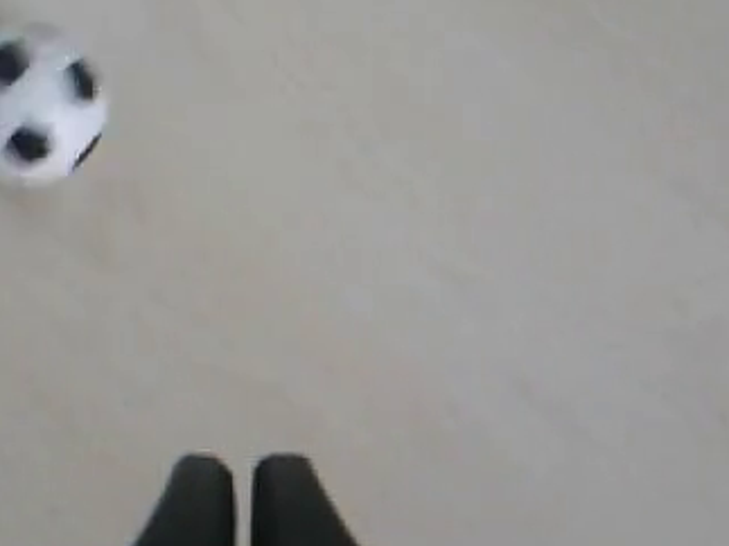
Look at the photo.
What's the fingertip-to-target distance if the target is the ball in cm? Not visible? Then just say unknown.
Roughly 16.4 centimetres.
